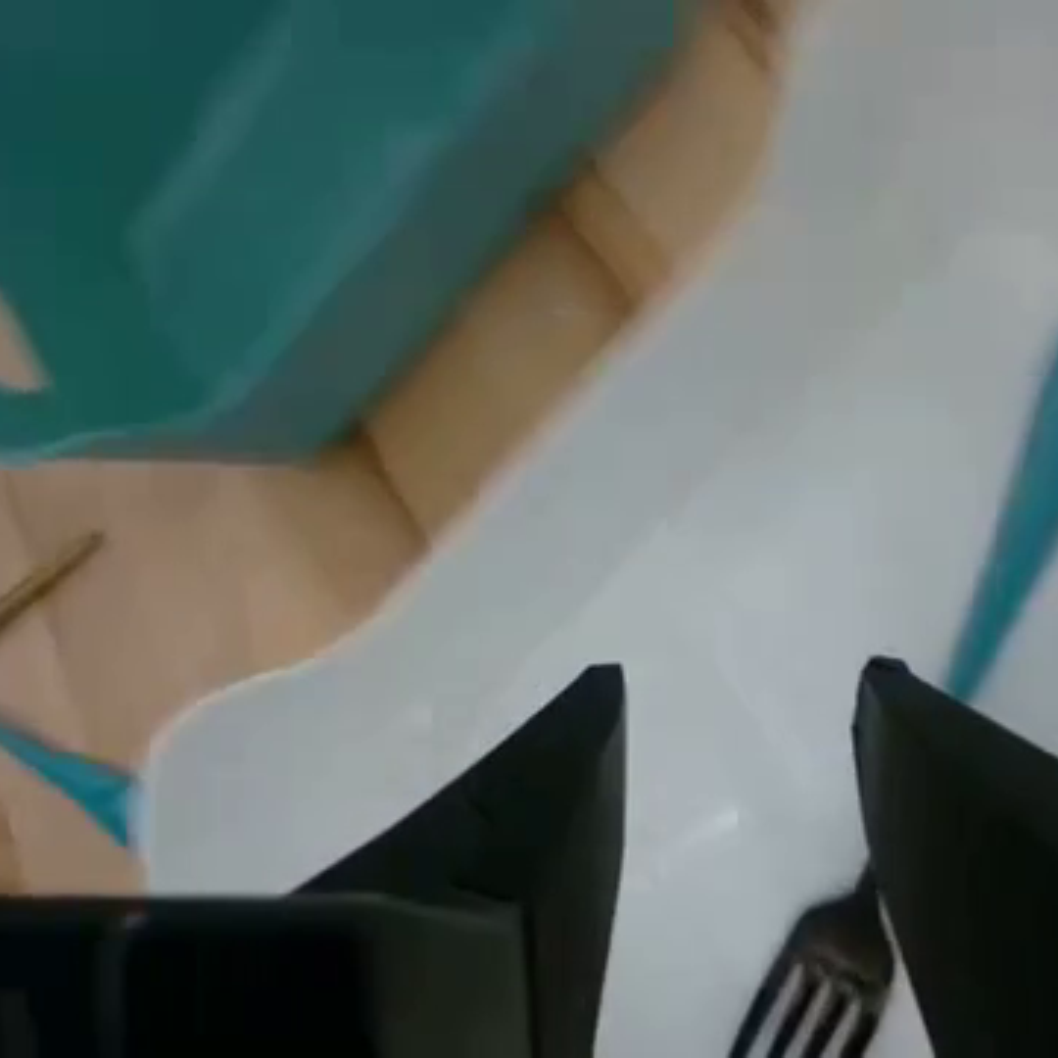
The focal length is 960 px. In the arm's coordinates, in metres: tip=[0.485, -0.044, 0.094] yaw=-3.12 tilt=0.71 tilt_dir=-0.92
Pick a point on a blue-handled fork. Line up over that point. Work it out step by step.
Blue-handled fork: pixel (977, 662)
Going straight down, the gripper lands at: (920, 707)
Gap right in the image ≈ 0.011 m
Gap up in the image ≈ 0.008 m
Image right, in the arm's axes = (cos(yaw), sin(yaw)) = (cos(-3.12), sin(-3.12)) = (-1.000, -0.022)
Image up, in the arm's axes = (-sin(yaw), cos(yaw)) = (0.022, -1.000)
Move = gap right × image right + gap up × image up = 0.011 × (-1.000, -0.022) + 0.008 × (0.022, -1.000) = (-0.011, -0.008) m
Goal = tip + move = (0.485, -0.044) + (-0.011, -0.008) = (0.474, -0.052) m
Length of the move = √((-0.011)² + (-0.008)²) = 0.014 m
Already lined up (within 0.02 m)? 0.014 < 0.02, so yes
